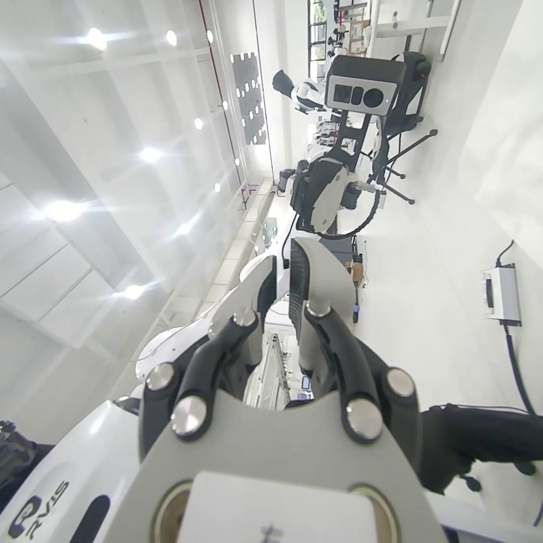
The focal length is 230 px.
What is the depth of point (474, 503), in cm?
120.9
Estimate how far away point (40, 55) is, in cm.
276.7
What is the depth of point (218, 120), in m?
5.68
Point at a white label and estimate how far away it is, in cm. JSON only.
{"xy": [228, 508], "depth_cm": 4.5}
